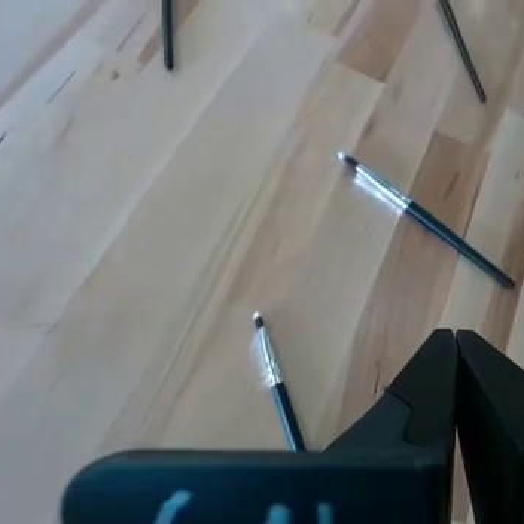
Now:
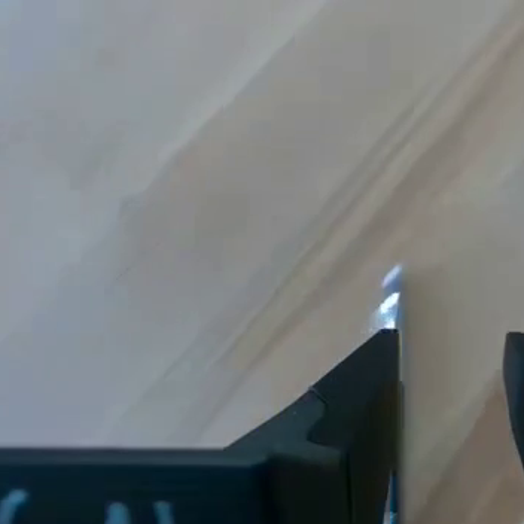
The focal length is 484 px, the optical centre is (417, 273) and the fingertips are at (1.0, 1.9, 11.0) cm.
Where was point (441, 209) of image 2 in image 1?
[276, 265]
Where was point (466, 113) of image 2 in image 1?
[275, 206]
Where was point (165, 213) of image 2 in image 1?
[82, 323]
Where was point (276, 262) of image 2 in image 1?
[172, 332]
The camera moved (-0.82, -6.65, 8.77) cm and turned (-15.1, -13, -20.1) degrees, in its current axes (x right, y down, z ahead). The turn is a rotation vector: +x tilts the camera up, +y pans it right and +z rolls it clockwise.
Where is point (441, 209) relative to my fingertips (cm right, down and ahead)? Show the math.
In image 1: (276, 265)
Lens distortion: small
Without the rotation = (276, 265) rotated by (15.1, 13, 20.1) degrees = (418, 108)
Parallax in y = 108 - 209 = -101 px
Pixels from centre = 108 - 273 = -165 px
Depth = (focal length × move down - pixels from centre × move ahead) / parallax = (484 × (-6.65) - (-165) × 8.77) / (-101) = (-3218.6 - (-1447.05)) / (-101) = -1771.55 / (-101) = 17.5 cm
Right of the camera = (x - centre x) × depth / focal length = (441 - 417) × 17.5 / 484 = 0.9 cm
Down from the camera = (y - centre y) × depth / focal length = (209 - 273) × 17.5 / 484 = -2.3 cm
From the fingertips = (right, down, depth) - fingertips = (0.9, -2.3, 17.5) - (1.0, 1.9, 11.0) = (-0.1, -4.2, 6.5) cm
Would the fingertips close on that exact spot? no
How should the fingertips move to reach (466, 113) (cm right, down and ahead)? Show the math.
In image 1: (275, 206)
Lens distortion: small
Without the rotation = (275, 206) rotated by (15.1, 13, 20.1) degrees = (436, 46)
Parallax in y = 46 - 113 = -67 px
Pixels from centre = 46 - 273 = -227 px
Depth = (focal length × move down - pixels from centre × move ahead) / parallax = (484 × (-6.65) - (-227) × 8.77) / (-67) = (-3218.6 - (-1990.79)) / (-67) = -1227.81 / (-67) = 18.3 cm
Right of the camera = (x - centre x) × depth / focal length = (466 - 417) × 18.3 / 484 = 1.9 cm
Down from the camera = (y - centre y) × depth / focal length = (113 - 273) × 18.3 / 484 = -6.0 cm
From the fingertips = (right, down, depth) - fingertips = (1.9, -6.0, 18.3) - (1.0, 1.9, 11.0) = (0.9, -7.9, 7.3) cm
Would the fingertips close on that exact spot? no
